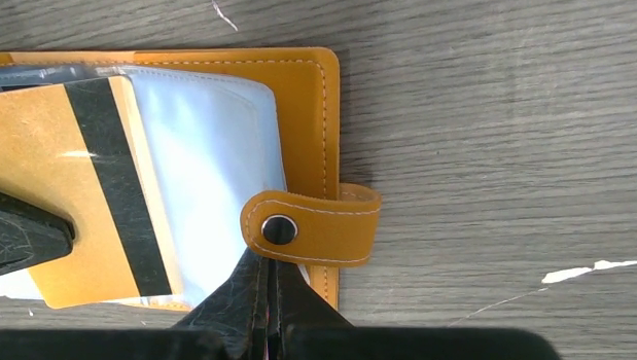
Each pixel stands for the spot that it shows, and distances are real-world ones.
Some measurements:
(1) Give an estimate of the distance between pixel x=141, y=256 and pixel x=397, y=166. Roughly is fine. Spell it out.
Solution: ten centimetres
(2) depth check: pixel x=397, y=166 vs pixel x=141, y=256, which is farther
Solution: pixel x=141, y=256
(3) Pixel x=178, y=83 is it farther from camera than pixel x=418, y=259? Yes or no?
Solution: no
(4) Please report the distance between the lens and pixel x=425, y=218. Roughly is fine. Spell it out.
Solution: fourteen centimetres
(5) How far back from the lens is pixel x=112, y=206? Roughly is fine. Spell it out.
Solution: fifteen centimetres
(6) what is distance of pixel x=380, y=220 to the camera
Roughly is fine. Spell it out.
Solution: fourteen centimetres
